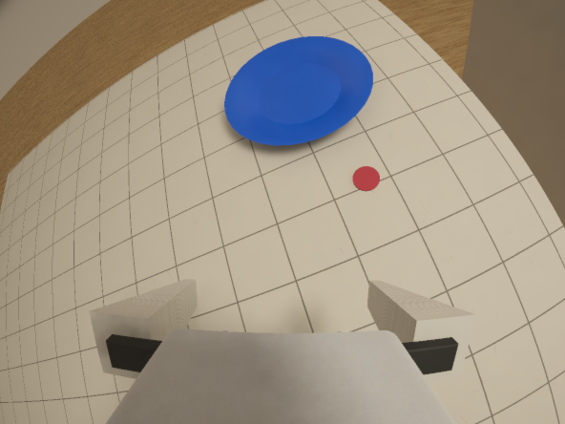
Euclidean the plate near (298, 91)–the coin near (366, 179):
13.8 centimetres
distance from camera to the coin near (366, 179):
27.9 centimetres
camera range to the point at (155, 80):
45.4 centimetres
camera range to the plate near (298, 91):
34.2 centimetres
